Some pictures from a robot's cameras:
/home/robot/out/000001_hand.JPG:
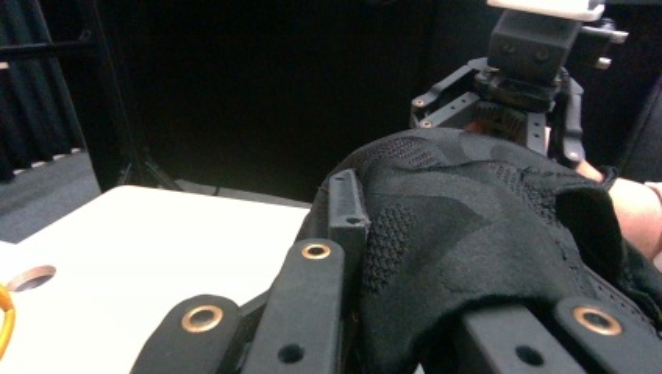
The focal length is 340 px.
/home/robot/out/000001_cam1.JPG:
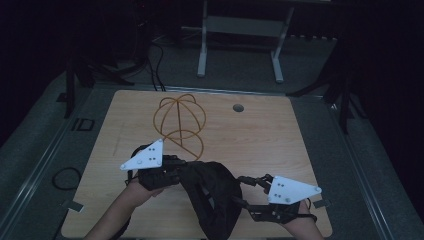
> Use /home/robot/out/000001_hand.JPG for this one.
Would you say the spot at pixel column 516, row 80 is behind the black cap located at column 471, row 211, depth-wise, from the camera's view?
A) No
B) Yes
B)
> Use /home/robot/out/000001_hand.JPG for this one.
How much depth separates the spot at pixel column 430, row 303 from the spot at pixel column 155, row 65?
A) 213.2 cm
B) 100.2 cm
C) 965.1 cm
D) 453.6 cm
B)
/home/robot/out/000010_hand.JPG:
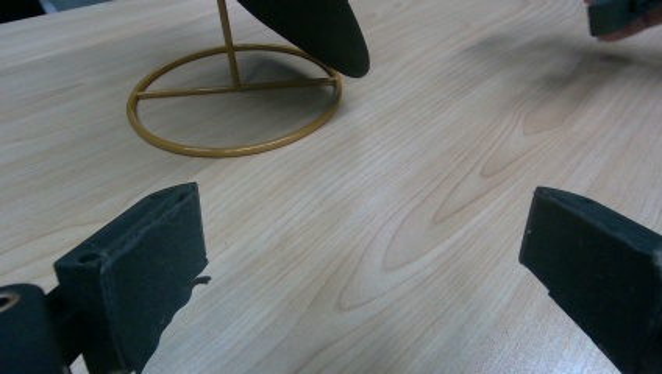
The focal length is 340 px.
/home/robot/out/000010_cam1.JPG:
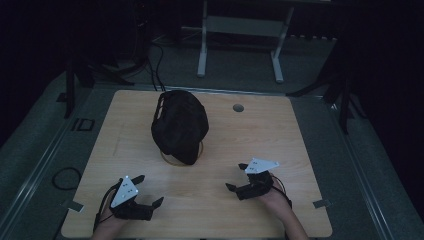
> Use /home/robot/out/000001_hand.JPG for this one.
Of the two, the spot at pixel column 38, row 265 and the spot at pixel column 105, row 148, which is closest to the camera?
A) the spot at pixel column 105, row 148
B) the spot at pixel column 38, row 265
B)
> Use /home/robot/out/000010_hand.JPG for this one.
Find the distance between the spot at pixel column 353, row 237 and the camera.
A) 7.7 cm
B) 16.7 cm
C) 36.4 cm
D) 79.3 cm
B)
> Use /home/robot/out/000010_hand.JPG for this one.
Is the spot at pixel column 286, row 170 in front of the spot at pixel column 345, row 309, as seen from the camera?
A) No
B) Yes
A)
